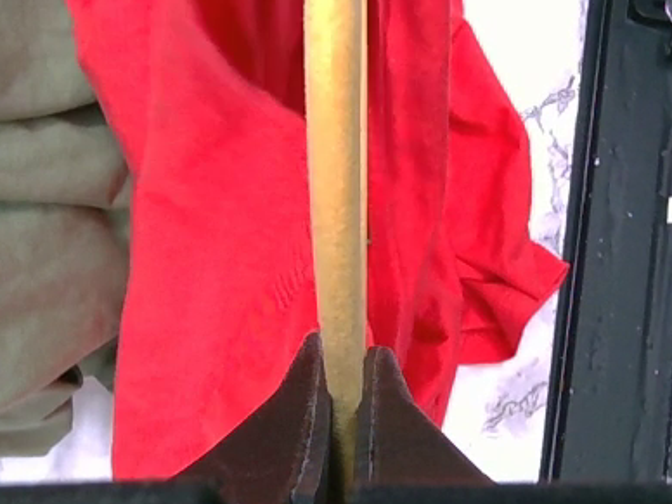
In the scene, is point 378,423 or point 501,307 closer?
point 378,423

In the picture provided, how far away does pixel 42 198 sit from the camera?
10.16 inches

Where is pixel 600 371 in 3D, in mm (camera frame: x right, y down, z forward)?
(151, 68, 374)

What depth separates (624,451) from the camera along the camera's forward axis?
364 mm

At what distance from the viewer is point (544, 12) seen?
1.372 feet

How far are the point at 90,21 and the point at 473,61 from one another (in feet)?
0.69

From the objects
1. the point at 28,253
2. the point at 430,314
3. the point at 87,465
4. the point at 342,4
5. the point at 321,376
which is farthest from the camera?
the point at 87,465

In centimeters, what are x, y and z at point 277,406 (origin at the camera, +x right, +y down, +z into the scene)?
(-0.9, 2.4, 10.4)

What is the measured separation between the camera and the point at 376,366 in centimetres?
12.3

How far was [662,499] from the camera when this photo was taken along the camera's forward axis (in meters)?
0.03

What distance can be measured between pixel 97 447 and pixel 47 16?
0.22 m

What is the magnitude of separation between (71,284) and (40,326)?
0.063ft

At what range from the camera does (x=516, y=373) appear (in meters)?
0.37

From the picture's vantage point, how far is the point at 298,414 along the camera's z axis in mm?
100

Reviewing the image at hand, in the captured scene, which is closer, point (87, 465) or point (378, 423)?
point (378, 423)

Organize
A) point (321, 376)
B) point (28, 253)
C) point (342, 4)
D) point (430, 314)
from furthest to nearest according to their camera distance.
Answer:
point (430, 314) → point (28, 253) → point (321, 376) → point (342, 4)

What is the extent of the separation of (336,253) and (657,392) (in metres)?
0.34

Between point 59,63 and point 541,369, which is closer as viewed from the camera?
point 59,63

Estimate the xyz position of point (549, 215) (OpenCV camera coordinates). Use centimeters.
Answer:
(12.6, -2.1, 39.2)

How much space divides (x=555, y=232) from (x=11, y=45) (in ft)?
0.94

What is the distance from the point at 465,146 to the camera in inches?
15.40

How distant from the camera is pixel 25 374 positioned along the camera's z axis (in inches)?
9.62

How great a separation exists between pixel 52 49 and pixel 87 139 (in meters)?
0.04
